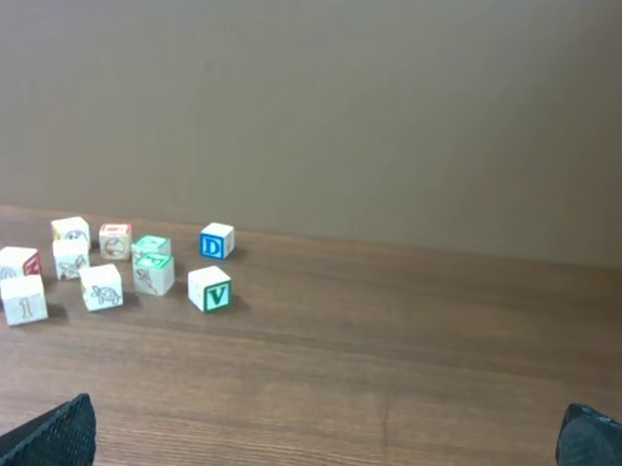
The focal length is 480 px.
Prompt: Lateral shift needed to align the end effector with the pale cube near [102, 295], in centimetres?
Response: Close to 20.3 cm left.

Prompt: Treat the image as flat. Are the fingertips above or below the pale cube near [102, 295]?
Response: The fingertips appear below the pale cube near [102, 295] in the image.

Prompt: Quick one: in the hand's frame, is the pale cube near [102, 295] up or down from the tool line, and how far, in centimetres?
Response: Move the gripper 14.4 cm down.

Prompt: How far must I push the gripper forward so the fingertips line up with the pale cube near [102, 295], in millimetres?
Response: Around 300 mm forward.

